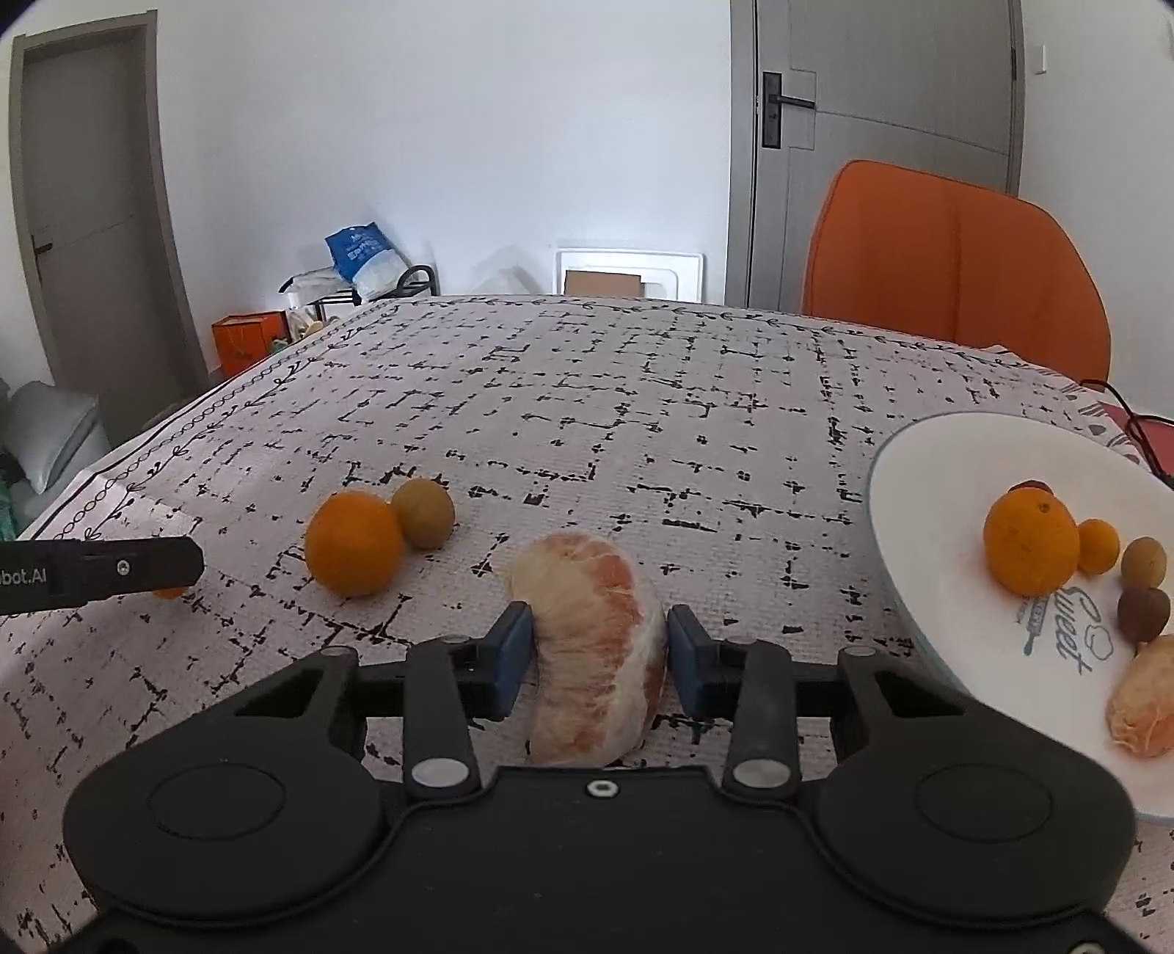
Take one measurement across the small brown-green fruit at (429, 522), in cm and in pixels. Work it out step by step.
Real size ~ 2.9 cm
Opposite edges: (411, 479), (440, 548)
Apparent size = sqrt((440 - 411)**2 + (548 - 479)**2) = 75 px
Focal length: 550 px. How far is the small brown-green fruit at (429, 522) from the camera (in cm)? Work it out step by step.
Distance = focal length * real size / apparent size = 550 * 2.9 / 75 = 21.3 cm
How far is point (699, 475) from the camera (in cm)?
23.7
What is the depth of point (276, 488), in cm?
23.8
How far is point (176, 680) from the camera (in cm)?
14.4
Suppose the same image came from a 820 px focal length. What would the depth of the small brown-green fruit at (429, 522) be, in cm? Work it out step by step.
Distance = focal length * real size / apparent size = 820 * 2.9 / 75 = 31.7 cm
